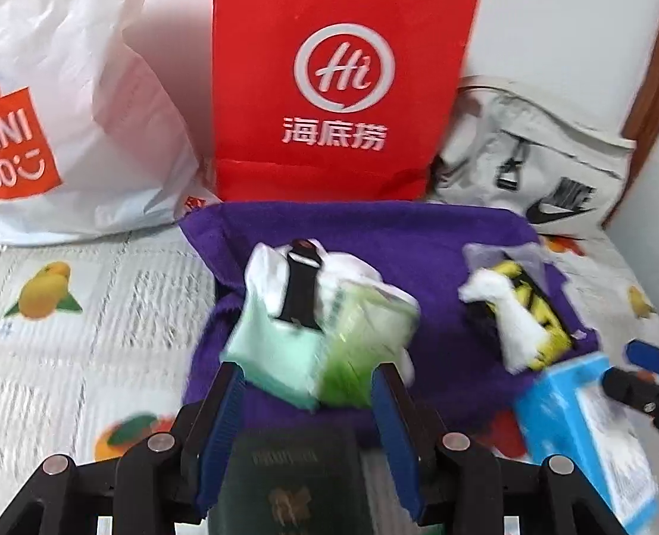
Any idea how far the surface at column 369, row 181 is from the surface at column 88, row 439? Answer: 13.5 in
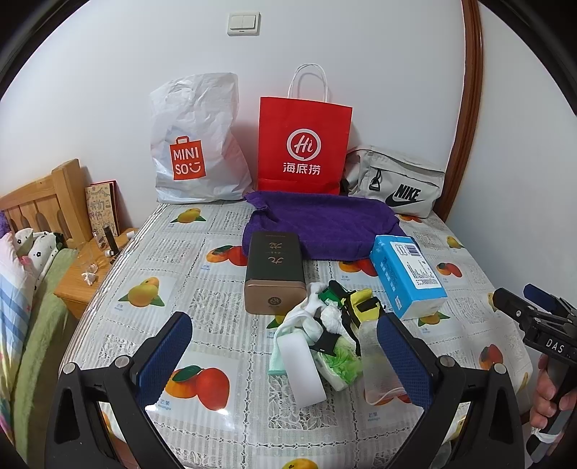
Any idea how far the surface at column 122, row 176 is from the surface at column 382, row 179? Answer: 34.5 in
